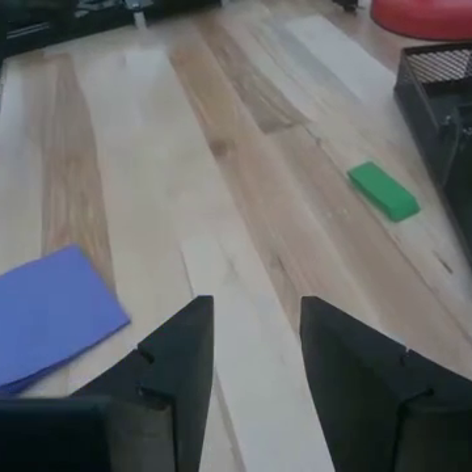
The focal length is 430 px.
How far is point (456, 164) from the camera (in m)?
0.254
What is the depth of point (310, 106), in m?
0.352
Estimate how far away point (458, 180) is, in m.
0.263
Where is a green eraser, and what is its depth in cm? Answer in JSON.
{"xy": [387, 194], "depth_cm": 26.7}
